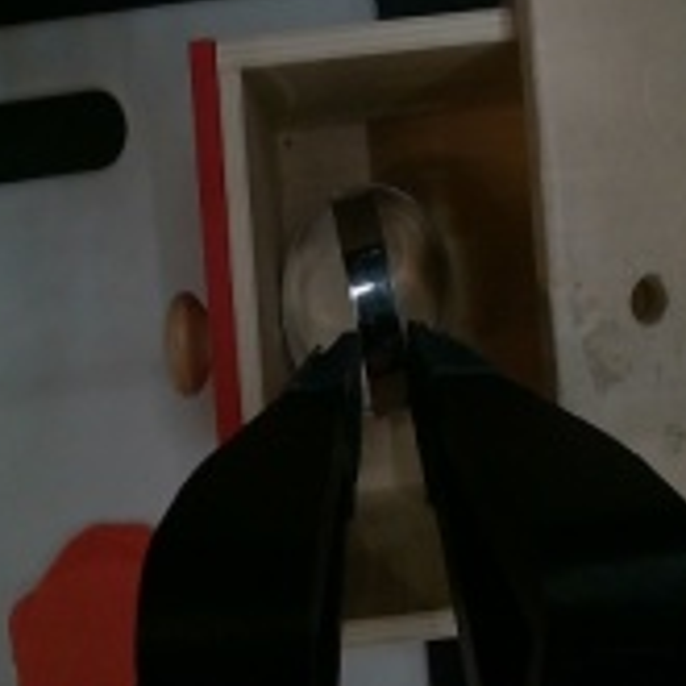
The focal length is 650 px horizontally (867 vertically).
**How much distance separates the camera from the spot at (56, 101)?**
25.3 centimetres, roughly.

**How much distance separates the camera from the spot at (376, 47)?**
15.7 centimetres, roughly.

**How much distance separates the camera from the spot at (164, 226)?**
25.8 centimetres, roughly.

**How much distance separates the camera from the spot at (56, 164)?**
25.5 centimetres, roughly.

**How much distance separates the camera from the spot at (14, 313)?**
25.8 centimetres, roughly.

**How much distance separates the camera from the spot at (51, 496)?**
26.3 centimetres, roughly.

